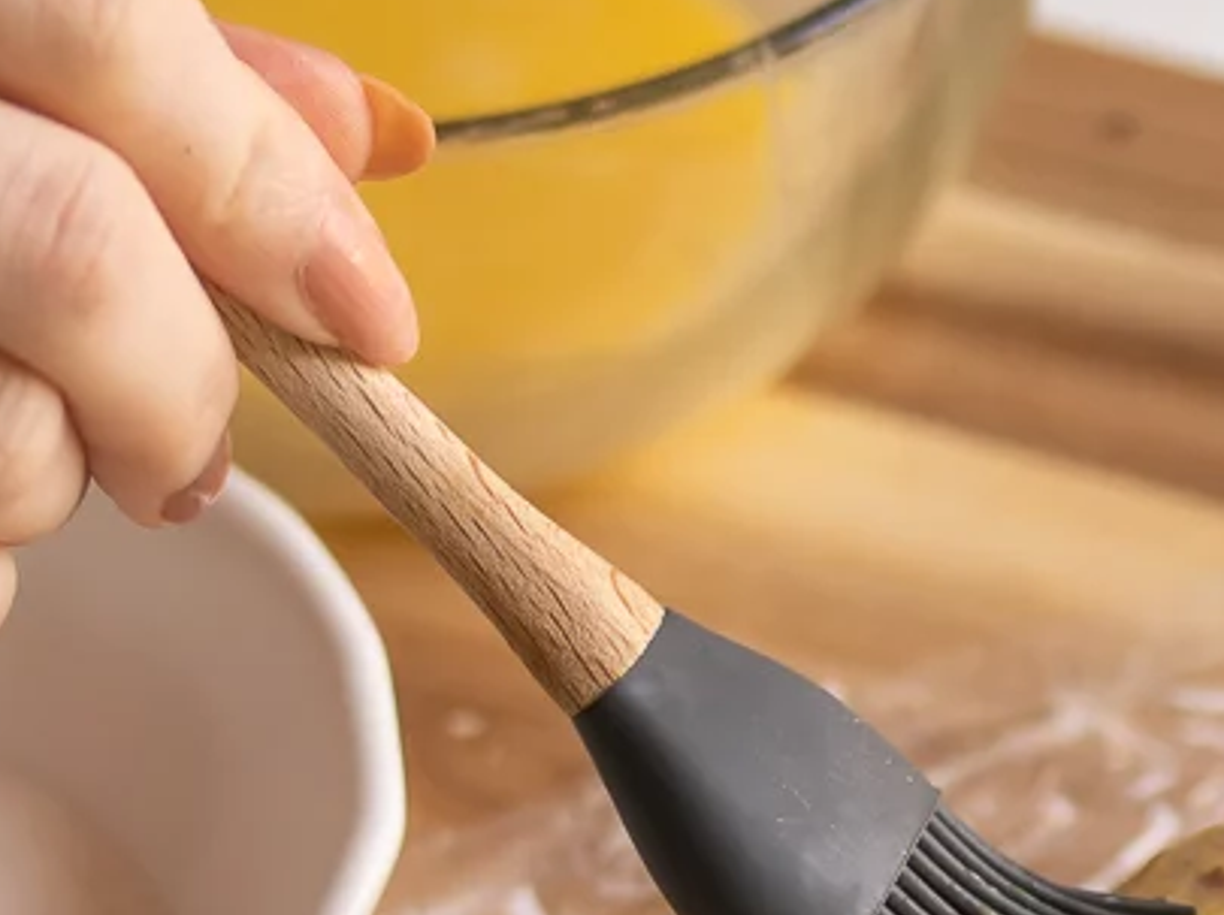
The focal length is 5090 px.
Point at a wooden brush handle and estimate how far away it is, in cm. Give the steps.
Location: (460, 514)
Edges: (216, 294), (630, 668)
Apparent span = sqrt((630 - 216)^2 + (668 - 294)^2) = 558 px
Real span ≈ 4.9 cm
Distance = focal length * real span / apparent span = 5090 * 4.9 / 558 = 44.7 cm
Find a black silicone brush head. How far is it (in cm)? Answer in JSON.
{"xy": [880, 901], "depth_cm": 45.9}
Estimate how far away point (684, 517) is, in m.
0.599
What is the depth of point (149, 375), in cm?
43.2
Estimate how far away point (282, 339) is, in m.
0.441
